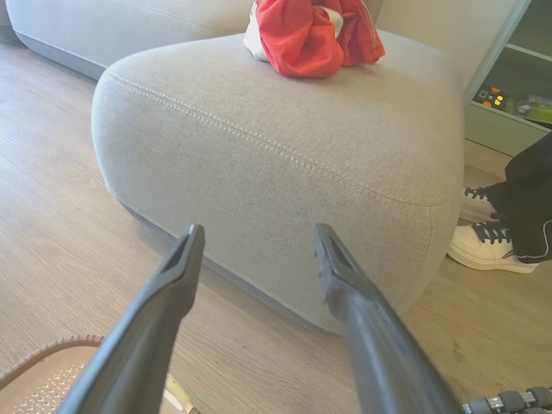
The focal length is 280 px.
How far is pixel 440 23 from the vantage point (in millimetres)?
1263

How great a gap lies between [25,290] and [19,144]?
501 mm

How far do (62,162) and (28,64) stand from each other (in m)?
0.75

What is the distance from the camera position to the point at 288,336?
51.4 cm

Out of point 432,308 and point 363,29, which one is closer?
point 363,29

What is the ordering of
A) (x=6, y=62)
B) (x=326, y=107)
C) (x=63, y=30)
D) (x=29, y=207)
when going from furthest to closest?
(x=6, y=62) > (x=63, y=30) > (x=29, y=207) > (x=326, y=107)

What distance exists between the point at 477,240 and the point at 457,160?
0.49m

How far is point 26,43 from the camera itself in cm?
105.6

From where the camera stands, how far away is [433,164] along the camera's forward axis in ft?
1.09

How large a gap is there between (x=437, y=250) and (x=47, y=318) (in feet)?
1.93

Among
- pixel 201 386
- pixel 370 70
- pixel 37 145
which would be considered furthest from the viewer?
pixel 37 145

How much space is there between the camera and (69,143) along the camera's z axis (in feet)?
2.57

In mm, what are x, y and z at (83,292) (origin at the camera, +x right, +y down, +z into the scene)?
(-346, 153, 493)

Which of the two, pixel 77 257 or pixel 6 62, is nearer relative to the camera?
pixel 77 257

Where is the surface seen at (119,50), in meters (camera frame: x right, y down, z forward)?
(-0.499, -0.500, 0.859)

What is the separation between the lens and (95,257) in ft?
1.79

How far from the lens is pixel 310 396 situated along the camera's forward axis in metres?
0.45

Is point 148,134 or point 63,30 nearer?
point 148,134

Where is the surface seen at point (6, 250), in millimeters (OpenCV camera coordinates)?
(-521, 86, 516)

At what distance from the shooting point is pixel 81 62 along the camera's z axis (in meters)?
0.97

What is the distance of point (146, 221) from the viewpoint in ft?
1.80

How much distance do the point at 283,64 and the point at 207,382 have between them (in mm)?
484

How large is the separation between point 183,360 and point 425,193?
0.43 metres
